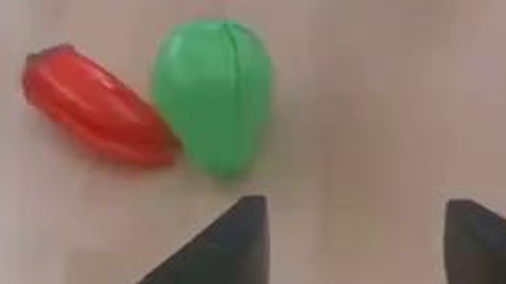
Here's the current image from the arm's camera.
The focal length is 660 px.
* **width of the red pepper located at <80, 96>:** 3 cm.
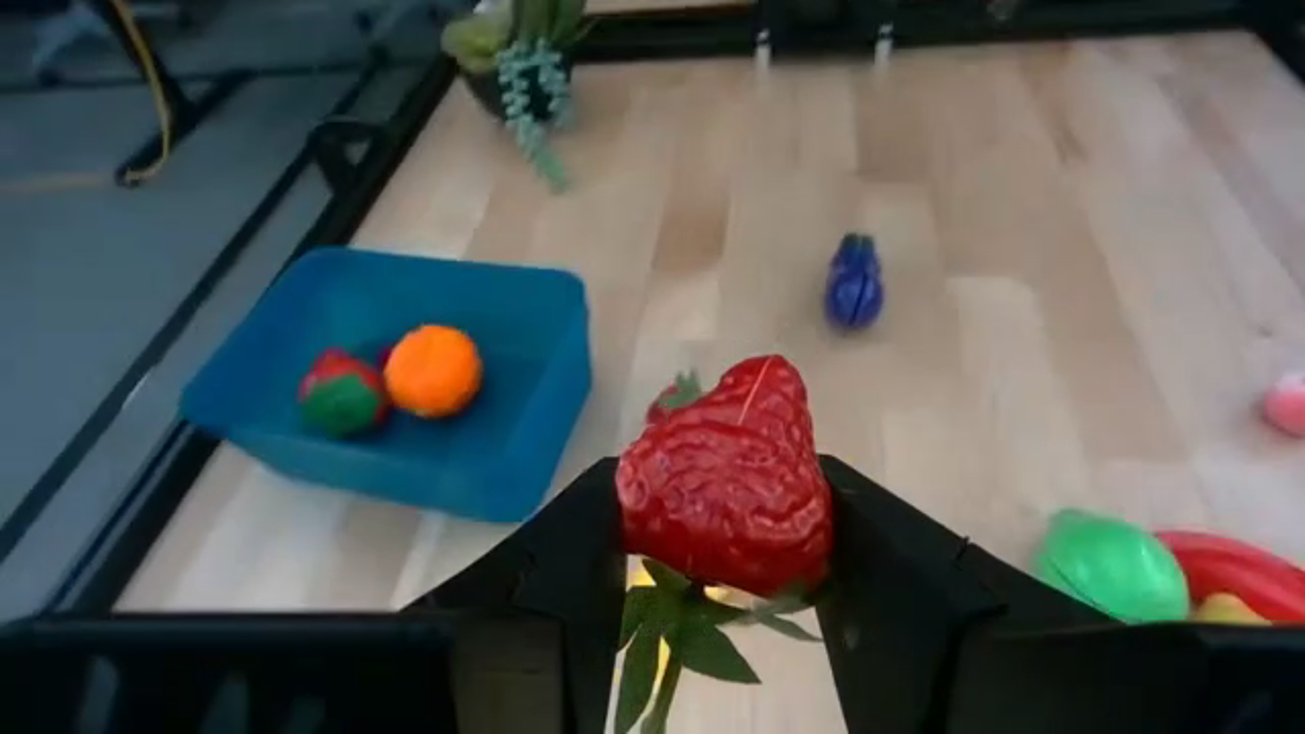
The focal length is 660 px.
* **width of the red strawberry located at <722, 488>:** 3 cm.
